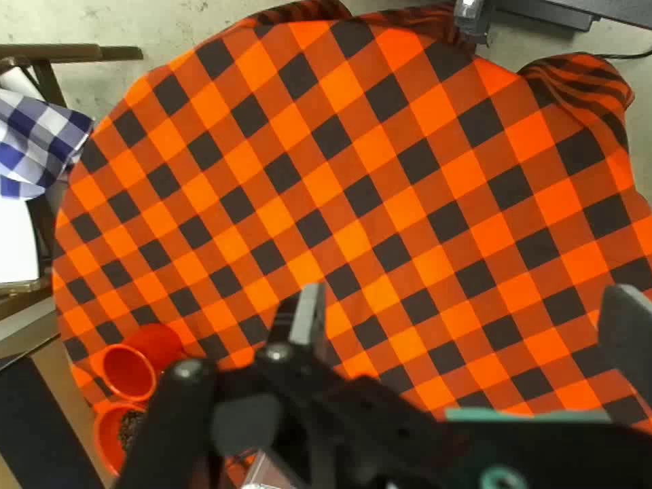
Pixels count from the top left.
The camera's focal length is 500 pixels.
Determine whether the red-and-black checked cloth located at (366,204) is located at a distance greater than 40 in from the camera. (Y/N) N
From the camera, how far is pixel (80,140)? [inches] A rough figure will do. 44
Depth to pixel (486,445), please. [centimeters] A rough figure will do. 8
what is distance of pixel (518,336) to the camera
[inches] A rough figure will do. 24
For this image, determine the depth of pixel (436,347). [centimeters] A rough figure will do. 65
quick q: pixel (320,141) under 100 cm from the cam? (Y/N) Y
